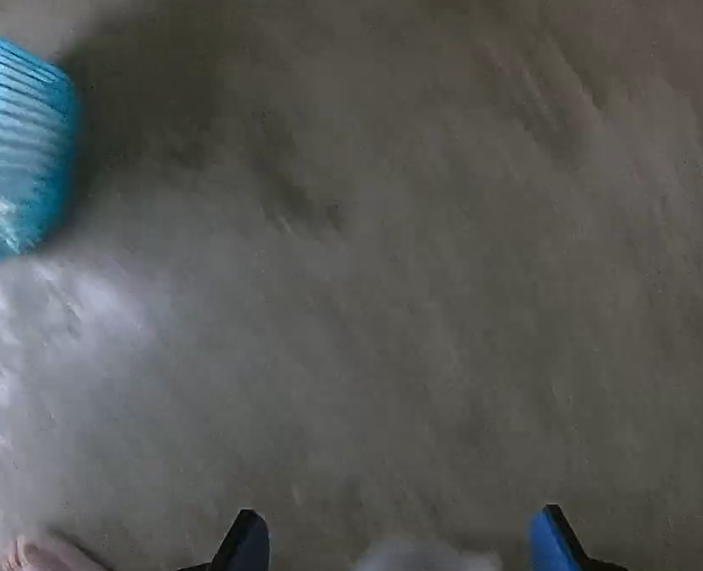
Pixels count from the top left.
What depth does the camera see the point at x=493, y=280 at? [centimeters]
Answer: It's 27.1 cm away.
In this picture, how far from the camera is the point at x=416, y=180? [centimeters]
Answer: Approximately 28.6 cm.
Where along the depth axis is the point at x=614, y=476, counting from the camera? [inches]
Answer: Looks like 9.7 in.
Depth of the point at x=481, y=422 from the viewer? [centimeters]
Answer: That's 27.2 cm.
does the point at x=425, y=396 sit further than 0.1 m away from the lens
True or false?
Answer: True.
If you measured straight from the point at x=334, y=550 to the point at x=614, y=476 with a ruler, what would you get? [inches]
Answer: About 7.0 in, straight-line.
